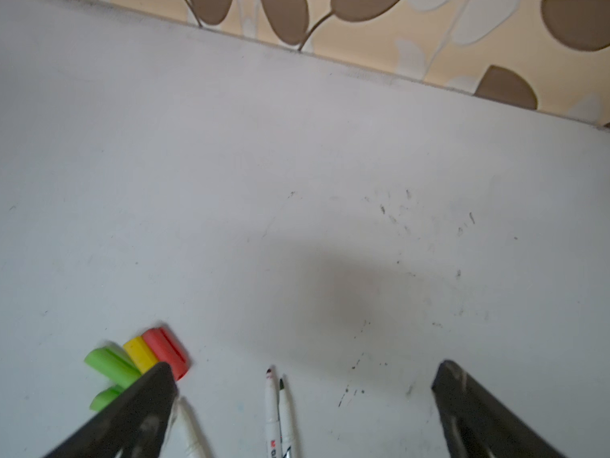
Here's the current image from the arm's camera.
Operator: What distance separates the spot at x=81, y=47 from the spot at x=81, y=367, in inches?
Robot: 14.9 in.
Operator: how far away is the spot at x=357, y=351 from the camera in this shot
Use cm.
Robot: 22.4 cm.
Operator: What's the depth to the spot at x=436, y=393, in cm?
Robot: 9.1 cm.
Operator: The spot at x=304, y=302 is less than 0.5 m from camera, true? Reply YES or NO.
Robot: YES.
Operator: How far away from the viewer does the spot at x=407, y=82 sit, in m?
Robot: 0.381 m.
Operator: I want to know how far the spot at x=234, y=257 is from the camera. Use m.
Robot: 0.248 m.
